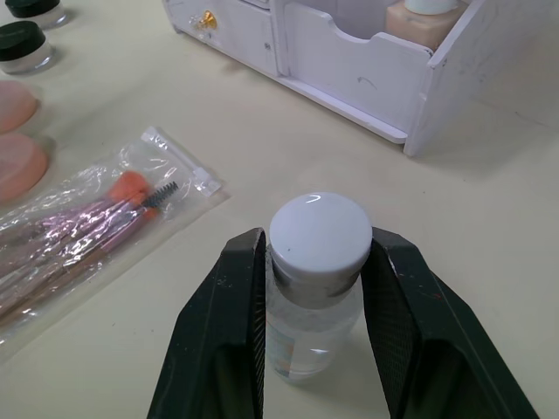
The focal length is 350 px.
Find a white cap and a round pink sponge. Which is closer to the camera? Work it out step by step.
White cap: pixel (320, 231), depth ≈ 8.3 cm
Round pink sponge: pixel (24, 163), depth ≈ 24.2 cm
Compare the depths: 8.3 < 24.2
Answer: white cap
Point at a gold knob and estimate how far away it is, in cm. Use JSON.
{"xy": [208, 21], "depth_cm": 29.0}
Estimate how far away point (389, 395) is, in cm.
7.3
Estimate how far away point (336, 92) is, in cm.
24.6
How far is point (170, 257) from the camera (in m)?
0.197
